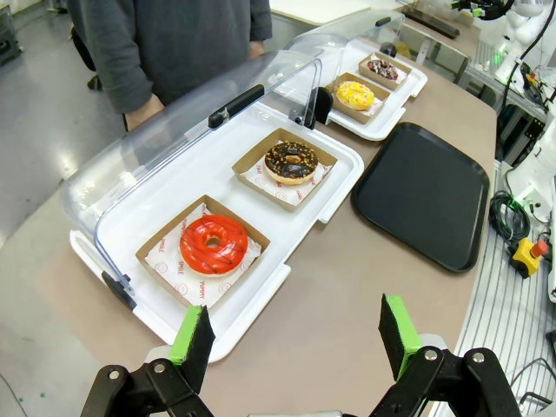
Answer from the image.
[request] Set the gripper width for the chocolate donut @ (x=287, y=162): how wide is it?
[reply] 9.2 cm
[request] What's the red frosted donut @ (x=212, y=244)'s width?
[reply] 9.0 cm
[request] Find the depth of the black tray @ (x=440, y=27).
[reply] 131.5 cm
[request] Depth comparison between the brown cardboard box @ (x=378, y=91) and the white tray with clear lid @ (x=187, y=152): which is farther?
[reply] the brown cardboard box
